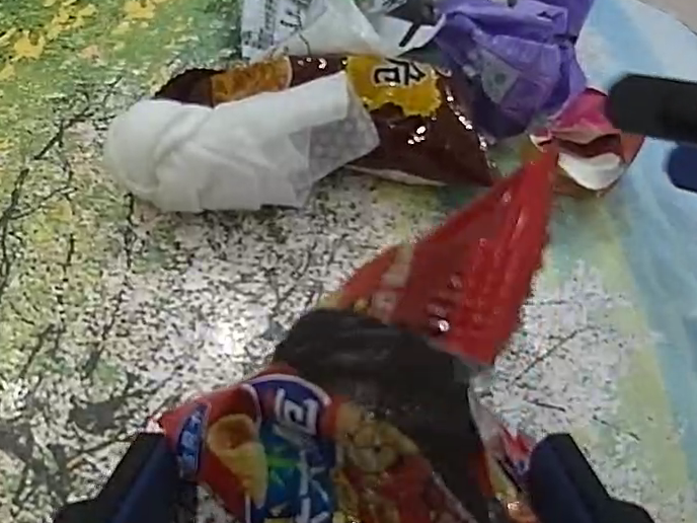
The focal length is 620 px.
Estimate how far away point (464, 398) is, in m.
0.096
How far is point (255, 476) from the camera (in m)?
0.104
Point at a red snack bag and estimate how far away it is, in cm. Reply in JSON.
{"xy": [362, 460], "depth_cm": 9.7}
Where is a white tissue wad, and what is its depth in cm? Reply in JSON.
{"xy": [265, 149], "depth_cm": 15.7}
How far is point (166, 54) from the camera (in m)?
0.222
